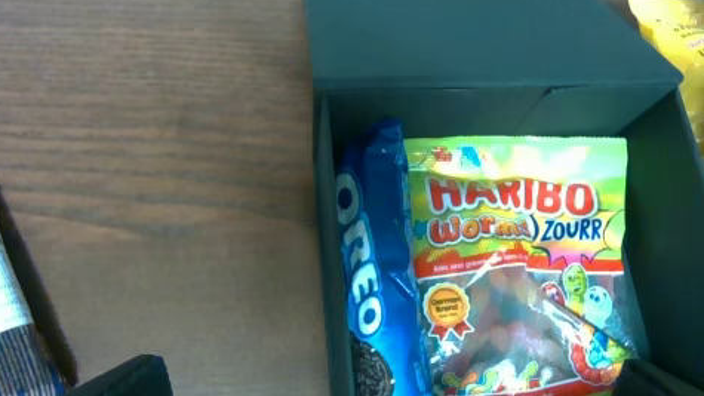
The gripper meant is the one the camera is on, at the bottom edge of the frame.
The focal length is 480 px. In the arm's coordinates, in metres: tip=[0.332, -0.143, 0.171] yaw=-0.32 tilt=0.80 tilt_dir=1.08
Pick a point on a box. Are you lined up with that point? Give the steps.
Box: at (467, 43)
Where the gripper would land if it went straight down: (338, 380)
Gap right in the image ~ 0.064 m
Gap up in the image ~ 0.176 m
Image right, in the arm's axes = (cos(yaw), sin(yaw)) = (cos(-0.32), sin(-0.32)) = (0.949, -0.315)
Image up, in the arm's axes = (-sin(yaw), cos(yaw)) = (0.315, 0.949)
Move = gap right * image right + gap up * image up = 0.064 * (0.949, -0.315) + 0.176 * (0.315, 0.949) = (0.116, 0.147) m
Goal = tip + move = (0.332, -0.143) + (0.116, 0.147) = (0.448, 0.004) m
Distance to move = sqrt(0.116**2 + 0.147**2) = 0.187 m
Lined up (within 0.02 m)? 0.187 >= 0.02, so no
